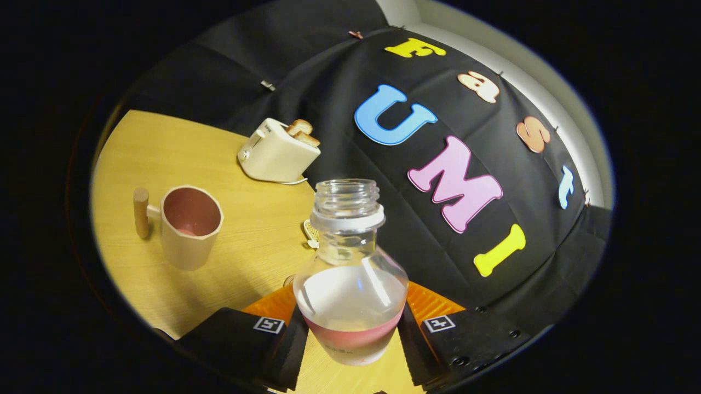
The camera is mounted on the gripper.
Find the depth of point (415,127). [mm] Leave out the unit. 660
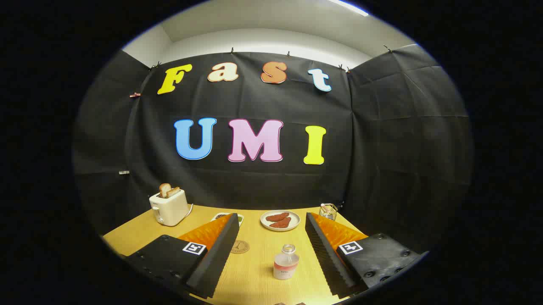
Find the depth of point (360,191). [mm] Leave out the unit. 881
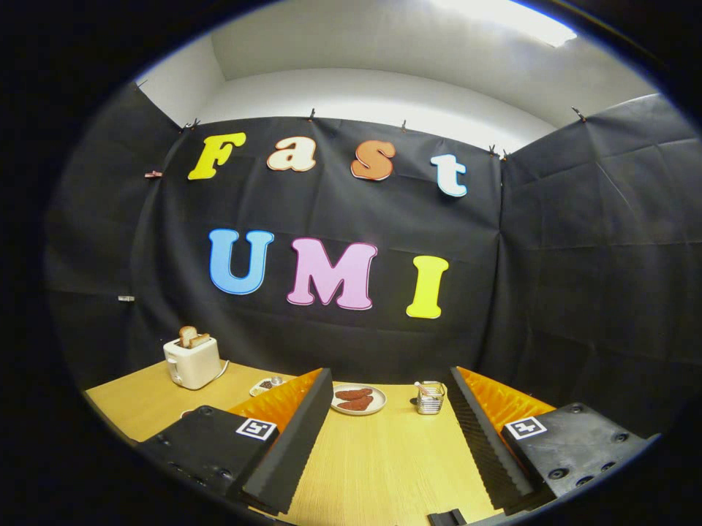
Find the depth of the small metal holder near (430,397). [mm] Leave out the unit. 592
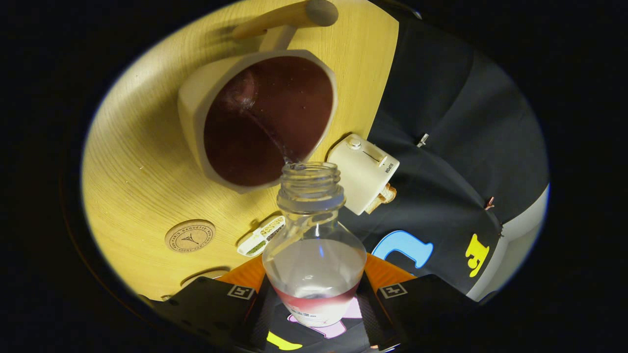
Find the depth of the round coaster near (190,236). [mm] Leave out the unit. 199
